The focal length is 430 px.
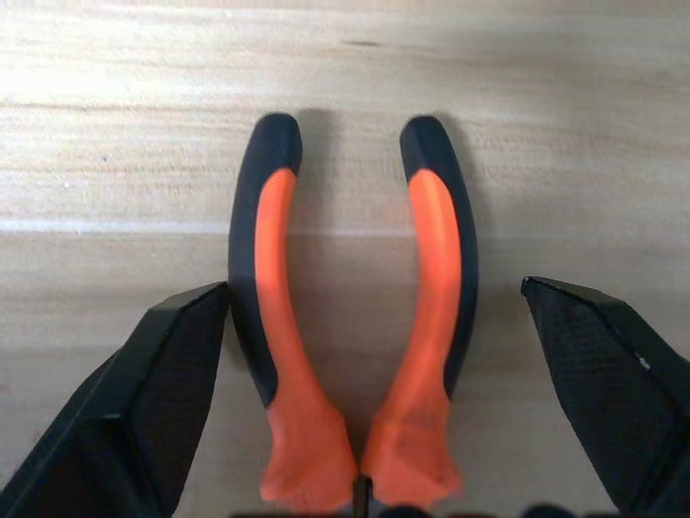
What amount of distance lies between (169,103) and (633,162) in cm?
13.4

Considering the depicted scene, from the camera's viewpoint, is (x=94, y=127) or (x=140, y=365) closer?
(x=140, y=365)

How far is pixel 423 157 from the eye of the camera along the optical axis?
10.5 centimetres

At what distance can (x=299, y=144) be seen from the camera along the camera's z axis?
105mm

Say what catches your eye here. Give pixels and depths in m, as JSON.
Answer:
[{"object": "orange-and-black pliers", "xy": [422, 335], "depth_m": 0.095}]

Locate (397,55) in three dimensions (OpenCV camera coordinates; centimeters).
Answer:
(1.7, -6.0, 12.5)

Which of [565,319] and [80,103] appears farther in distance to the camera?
[80,103]

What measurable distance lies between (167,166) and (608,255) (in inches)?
4.83

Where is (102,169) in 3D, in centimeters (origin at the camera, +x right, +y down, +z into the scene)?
(-6.2, -2.4, 11.1)

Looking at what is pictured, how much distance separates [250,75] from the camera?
0.121m

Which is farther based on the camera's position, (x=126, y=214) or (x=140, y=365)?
(x=126, y=214)

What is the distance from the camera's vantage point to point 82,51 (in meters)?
0.117

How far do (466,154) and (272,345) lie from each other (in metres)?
0.075

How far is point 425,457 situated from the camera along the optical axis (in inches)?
3.52

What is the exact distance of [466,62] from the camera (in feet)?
0.411

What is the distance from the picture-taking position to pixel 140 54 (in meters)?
0.118

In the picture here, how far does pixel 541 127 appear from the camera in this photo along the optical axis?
122 millimetres

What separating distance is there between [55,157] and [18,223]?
20mm
